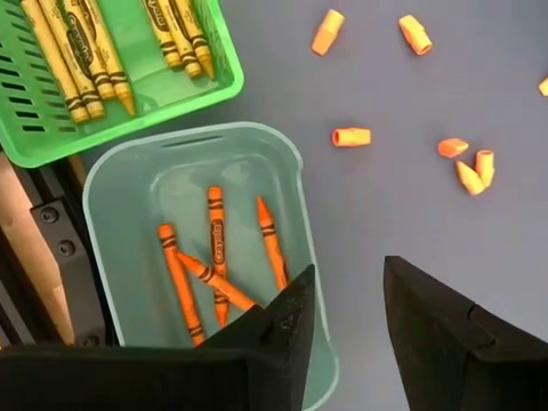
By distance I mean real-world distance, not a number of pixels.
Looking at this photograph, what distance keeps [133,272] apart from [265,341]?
0.17m

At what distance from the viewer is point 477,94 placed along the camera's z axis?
9.18 inches

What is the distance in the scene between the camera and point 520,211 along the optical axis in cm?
24.5

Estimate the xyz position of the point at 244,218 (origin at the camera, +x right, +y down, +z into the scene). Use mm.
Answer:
(-18, 9, 242)

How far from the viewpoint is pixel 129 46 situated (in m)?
0.22

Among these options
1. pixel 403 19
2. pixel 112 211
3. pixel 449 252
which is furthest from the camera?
pixel 449 252

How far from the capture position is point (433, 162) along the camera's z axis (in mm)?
240

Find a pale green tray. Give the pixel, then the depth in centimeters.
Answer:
[200, 187], 23.9 centimeters

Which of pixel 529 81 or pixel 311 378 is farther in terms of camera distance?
pixel 529 81

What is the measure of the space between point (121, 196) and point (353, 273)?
152 millimetres

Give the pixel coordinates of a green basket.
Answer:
[223,83]

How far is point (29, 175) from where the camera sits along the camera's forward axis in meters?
0.22

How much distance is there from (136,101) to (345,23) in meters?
0.14

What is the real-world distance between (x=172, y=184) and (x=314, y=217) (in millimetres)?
93

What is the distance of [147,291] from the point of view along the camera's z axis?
8.81 inches

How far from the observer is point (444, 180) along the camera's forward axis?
241 millimetres

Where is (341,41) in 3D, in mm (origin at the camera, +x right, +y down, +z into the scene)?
(43, -103, 229)

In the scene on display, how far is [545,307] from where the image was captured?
0.838ft

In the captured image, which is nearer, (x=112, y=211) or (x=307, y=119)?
(x=112, y=211)
